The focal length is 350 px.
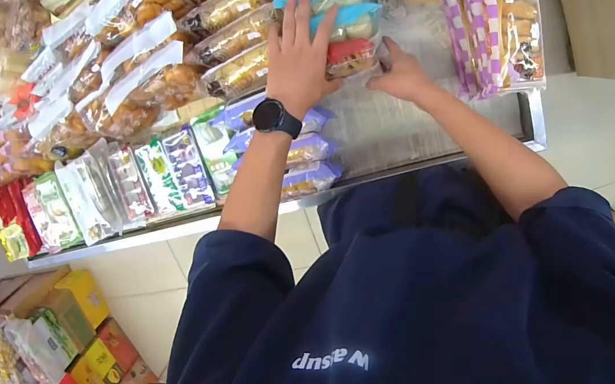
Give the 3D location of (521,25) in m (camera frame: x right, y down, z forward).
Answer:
(0.301, -0.245, 0.398)

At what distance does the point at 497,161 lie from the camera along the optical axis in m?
0.375

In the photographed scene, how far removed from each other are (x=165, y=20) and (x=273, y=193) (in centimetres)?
35.3

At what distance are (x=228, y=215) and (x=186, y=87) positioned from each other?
1.000ft

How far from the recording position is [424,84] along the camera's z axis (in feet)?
1.512

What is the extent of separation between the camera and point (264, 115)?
0.437 meters

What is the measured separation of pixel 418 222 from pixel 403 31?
1.221 ft

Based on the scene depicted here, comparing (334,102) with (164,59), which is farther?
(334,102)

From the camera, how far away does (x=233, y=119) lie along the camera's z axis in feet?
1.926

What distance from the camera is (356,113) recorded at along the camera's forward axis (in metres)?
0.647

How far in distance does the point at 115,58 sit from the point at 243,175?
36.6 cm

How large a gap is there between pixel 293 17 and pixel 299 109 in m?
0.142

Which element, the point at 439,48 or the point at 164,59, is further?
the point at 439,48

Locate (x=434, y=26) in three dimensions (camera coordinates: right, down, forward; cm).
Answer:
(22.3, -30.4, 56.0)

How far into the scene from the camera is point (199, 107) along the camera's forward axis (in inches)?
27.44

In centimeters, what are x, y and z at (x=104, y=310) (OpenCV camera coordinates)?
(-147.7, 82.9, 209.4)

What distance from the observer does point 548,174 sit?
13.06 inches

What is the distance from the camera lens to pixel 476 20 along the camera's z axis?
43.1cm

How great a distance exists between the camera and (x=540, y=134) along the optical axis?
52.9cm

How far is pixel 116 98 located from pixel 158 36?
12.4cm
